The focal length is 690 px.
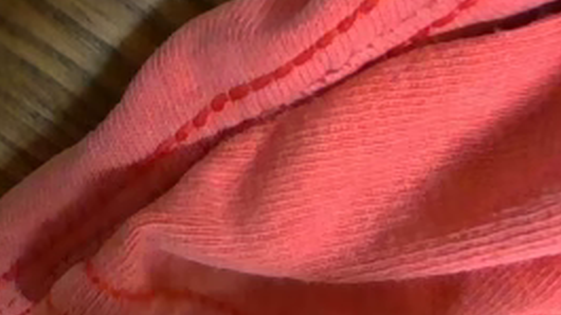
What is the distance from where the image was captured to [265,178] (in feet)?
0.271

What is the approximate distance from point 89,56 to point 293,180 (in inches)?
1.14

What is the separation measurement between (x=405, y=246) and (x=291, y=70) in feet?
0.084

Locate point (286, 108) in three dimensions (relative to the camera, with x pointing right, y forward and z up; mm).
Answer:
(0, 83, 6)

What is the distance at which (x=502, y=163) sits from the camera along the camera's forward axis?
8.5 centimetres

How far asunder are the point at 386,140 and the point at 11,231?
0.156 feet

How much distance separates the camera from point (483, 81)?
84 millimetres

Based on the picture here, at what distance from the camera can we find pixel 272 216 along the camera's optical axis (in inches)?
3.27

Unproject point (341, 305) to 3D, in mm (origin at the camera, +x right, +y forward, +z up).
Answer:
(8, 93, -20)

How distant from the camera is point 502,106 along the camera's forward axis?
3.34 inches

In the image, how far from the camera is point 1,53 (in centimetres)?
8.0

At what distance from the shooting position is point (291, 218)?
3.29 inches

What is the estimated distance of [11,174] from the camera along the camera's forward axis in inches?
3.37

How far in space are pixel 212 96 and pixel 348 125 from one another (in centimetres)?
1.6

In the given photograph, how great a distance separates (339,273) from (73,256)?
34 millimetres

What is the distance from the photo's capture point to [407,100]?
0.271 feet

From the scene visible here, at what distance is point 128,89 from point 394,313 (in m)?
0.046

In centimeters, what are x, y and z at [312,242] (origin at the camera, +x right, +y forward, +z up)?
(0.4, 8.5, -1.0)
